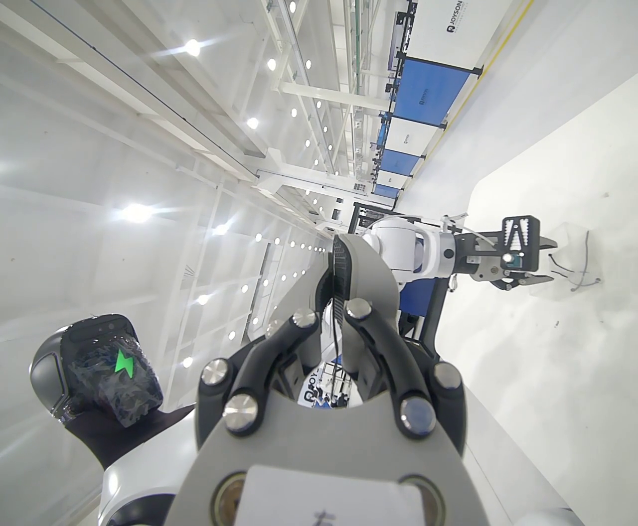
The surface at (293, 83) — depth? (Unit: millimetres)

4320

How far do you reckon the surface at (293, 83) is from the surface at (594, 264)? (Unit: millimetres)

5168

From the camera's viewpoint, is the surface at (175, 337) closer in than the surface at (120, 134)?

No.

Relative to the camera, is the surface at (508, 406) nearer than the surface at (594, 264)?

No.

